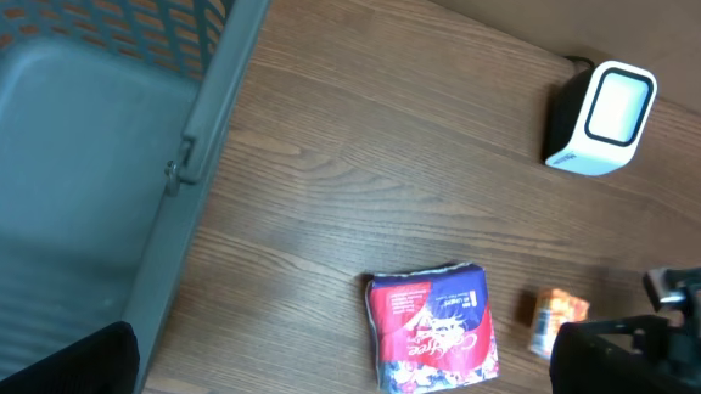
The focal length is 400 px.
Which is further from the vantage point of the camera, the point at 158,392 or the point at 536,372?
the point at 536,372

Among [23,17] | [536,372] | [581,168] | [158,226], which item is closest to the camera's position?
[158,226]

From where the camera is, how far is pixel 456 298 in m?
0.426

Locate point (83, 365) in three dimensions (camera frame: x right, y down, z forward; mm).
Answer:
(-50, 32, 72)

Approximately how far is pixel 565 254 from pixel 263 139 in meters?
0.417

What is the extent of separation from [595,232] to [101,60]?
0.647m

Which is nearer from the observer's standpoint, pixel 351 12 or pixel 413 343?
pixel 413 343

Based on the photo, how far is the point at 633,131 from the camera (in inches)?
19.32

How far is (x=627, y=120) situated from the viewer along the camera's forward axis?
1.598 feet

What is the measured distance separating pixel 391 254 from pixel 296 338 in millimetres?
147

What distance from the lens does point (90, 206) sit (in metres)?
0.402

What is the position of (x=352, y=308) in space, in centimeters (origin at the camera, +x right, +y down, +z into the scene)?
(0.2, 13.0, 45.8)

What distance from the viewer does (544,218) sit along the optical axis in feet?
1.733

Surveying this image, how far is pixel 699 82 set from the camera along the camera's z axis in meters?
0.552

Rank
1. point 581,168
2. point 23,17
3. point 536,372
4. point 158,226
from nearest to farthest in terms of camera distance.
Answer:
point 158,226, point 23,17, point 536,372, point 581,168

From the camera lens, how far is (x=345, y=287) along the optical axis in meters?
0.460

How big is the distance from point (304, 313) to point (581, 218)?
1.278 ft

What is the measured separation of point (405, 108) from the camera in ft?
1.675

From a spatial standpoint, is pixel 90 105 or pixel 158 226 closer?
pixel 158 226

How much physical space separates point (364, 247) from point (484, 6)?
361 mm

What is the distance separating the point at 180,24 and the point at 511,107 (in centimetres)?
41.9

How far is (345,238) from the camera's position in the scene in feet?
1.537

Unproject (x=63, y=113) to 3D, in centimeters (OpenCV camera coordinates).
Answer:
(-30.5, -8.9, 40.9)
